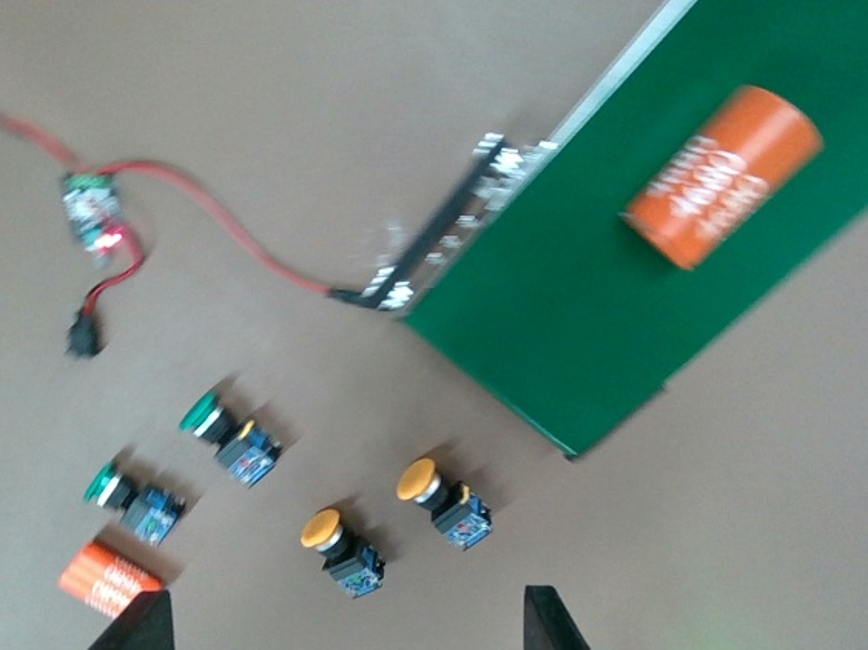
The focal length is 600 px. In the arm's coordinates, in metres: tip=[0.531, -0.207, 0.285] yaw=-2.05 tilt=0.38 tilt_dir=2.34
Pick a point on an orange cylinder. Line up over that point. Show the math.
Orange cylinder: at (757, 142)
Going straight down, the gripper lands at: (417, 318)
Offset right in the picture ≈ 0.167 m
Offset up in the picture ≈ 0.103 m
Picture right, in the arm's axes = (cos(yaw), sin(yaw)) = (cos(-2.05), sin(-2.05)) = (-0.461, -0.887)
Picture up, in the arm's axes = (-sin(yaw), cos(yaw)) = (0.887, -0.461)
Move = offset right × picture right + offset up × picture up = 0.167 × (-0.461, -0.887) + 0.103 × (0.887, -0.461) = (0.014, -0.196) m
Target = tip + move = (0.531, -0.207) + (0.014, -0.196) = (0.545, -0.403) m
Distance to move = √(0.014² + (-0.196)²) = 0.196 m
Lined up to begin with (within 0.02 m)? 0.196 ≥ 0.02, so no
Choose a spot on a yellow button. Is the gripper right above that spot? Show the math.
Yellow button: at (418, 476)
Going straight down, the gripper lands at: (417, 318)
Offset right in the picture ≈ -0.003 m
Offset up in the picture ≈ -0.148 m
Picture right, in the arm's axes = (cos(yaw), sin(yaw)) = (cos(-2.05), sin(-2.05)) = (-0.461, -0.887)
Picture up, in the arm's axes = (-sin(yaw), cos(yaw)) = (0.887, -0.461)
Move = offset right × picture right + offset up × picture up = -0.003 × (-0.461, -0.887) + (-0.148) × (0.887, -0.461) = (-0.130, 0.071) m
Target = tip + move = (0.531, -0.207) + (-0.130, 0.071) = (0.401, -0.136) m
Distance to move = √((-0.130)² + 0.071²) = 0.148 m
Lined up (within 0.02 m)? 0.148 ≥ 0.02, so no
